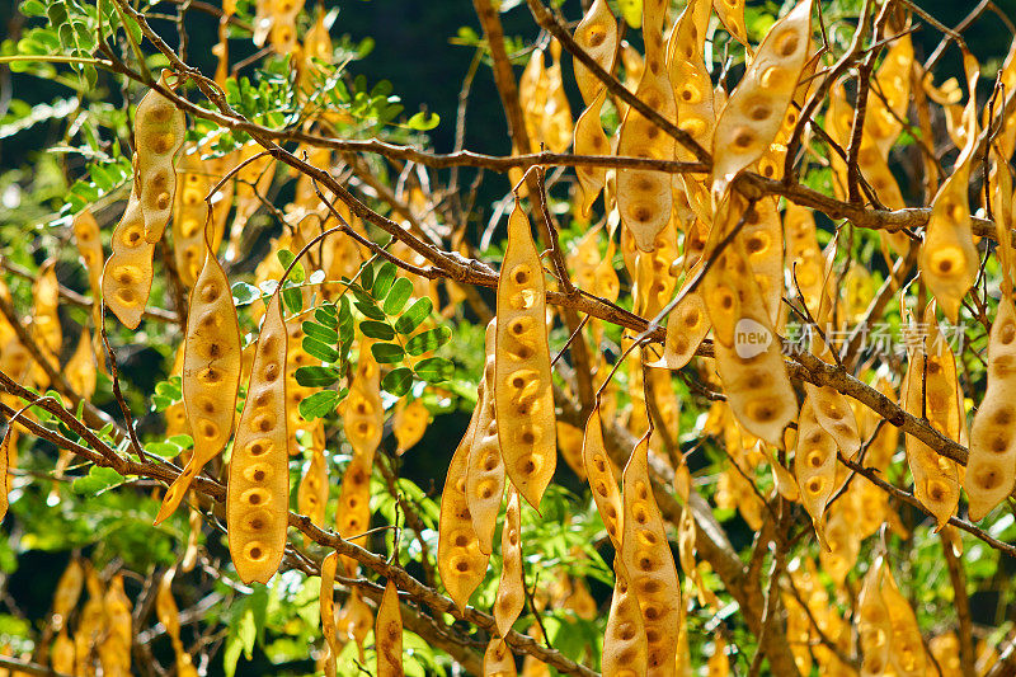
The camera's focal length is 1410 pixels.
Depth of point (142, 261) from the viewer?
roughly 0.747 meters
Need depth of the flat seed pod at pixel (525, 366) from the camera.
roughly 0.670 meters
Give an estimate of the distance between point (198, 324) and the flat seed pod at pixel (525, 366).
roughly 0.166 meters
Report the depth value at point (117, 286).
roughly 0.745 meters
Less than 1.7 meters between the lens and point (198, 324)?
yes
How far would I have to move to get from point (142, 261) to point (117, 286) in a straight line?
roughly 0.019 meters
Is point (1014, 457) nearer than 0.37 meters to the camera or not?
no
